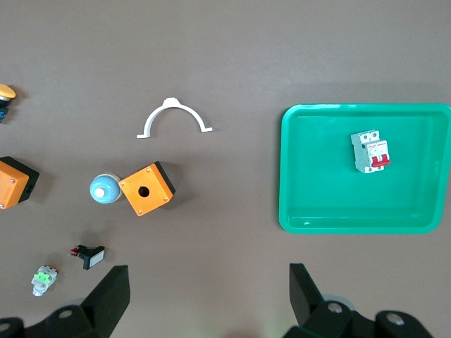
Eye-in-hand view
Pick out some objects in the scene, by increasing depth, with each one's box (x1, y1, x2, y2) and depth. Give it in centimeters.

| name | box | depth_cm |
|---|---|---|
| white circuit breaker | [351, 130, 390, 173] | 49.8 |
| orange box | [120, 162, 175, 216] | 51.8 |
| orange box | [0, 161, 30, 209] | 52.3 |
| white plastic arch handle | [137, 98, 213, 139] | 53.4 |
| blue round button | [89, 174, 122, 204] | 54.5 |
| green plastic tray | [279, 104, 451, 234] | 57.6 |
| white green terminal connector | [31, 265, 58, 296] | 60.2 |

